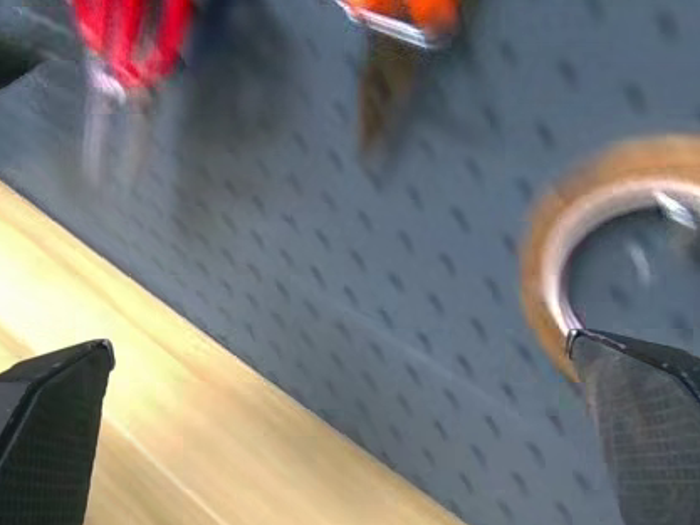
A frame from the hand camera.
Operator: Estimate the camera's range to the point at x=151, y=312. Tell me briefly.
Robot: The point at x=151, y=312 lies at roughly 461 mm from the camera.
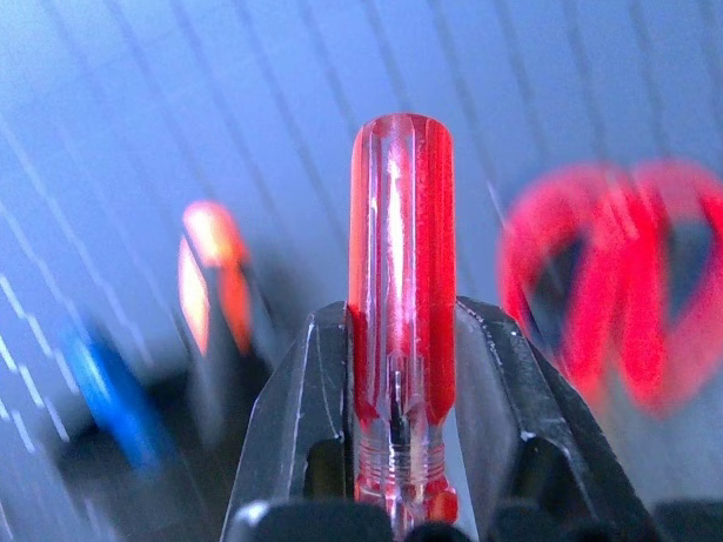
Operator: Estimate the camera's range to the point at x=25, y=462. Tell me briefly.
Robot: The point at x=25, y=462 lies at roughly 286 mm from the camera.
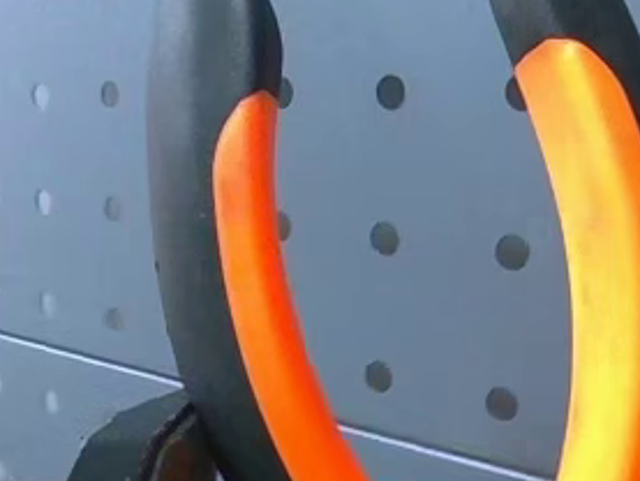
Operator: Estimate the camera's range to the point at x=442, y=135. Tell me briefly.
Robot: The point at x=442, y=135 lies at roughly 151 mm from the camera.
